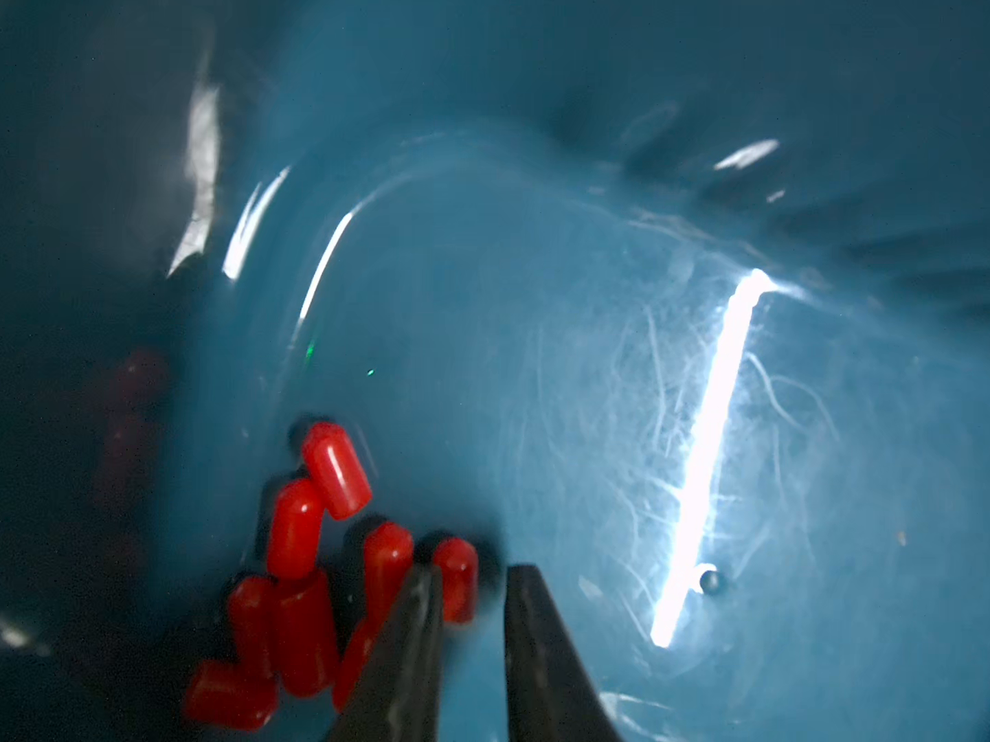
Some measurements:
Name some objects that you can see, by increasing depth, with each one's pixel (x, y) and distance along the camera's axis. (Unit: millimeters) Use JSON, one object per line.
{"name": "red capsule", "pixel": [330, 457], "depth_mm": 89}
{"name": "red capsule", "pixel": [293, 545], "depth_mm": 89}
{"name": "red capsule", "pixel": [304, 633], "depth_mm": 89}
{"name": "red capsule", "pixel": [249, 605], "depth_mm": 90}
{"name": "red capsule", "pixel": [218, 693], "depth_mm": 91}
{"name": "red capsule", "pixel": [389, 549], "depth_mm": 92}
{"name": "red capsule", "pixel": [358, 650], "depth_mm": 94}
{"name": "red capsule", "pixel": [457, 559], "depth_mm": 94}

